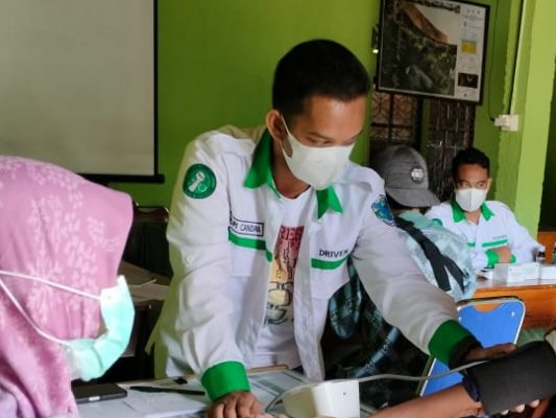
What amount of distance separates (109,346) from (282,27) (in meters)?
6.49

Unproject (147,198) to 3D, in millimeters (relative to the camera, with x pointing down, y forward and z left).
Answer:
(-77, 6857, 1043)

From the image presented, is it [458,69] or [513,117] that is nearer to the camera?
[513,117]

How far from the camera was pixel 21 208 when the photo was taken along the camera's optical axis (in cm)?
89

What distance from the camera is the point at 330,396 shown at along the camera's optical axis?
150cm

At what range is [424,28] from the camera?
7915 millimetres

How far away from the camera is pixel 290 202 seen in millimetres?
1987

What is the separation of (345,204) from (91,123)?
480 cm

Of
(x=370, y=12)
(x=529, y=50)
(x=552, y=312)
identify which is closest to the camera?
(x=552, y=312)

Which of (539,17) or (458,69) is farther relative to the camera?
(458,69)

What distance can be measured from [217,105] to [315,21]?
1192mm

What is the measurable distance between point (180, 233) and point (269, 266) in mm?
223

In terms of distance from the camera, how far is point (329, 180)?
1.93 metres

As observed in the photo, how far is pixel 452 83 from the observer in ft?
26.5

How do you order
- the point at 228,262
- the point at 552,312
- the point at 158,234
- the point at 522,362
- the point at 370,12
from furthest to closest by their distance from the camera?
the point at 370,12
the point at 158,234
the point at 552,312
the point at 228,262
the point at 522,362

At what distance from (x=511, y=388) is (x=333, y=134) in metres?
0.69

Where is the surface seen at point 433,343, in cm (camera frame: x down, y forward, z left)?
(30, 182, -35)

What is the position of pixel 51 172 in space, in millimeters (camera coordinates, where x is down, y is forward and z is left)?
(-37, 936, 244)

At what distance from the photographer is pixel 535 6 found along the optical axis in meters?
4.79

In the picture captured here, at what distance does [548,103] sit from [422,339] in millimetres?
3495

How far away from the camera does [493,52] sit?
8.42 meters

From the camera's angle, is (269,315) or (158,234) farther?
(158,234)

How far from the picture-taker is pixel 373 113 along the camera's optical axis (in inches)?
304
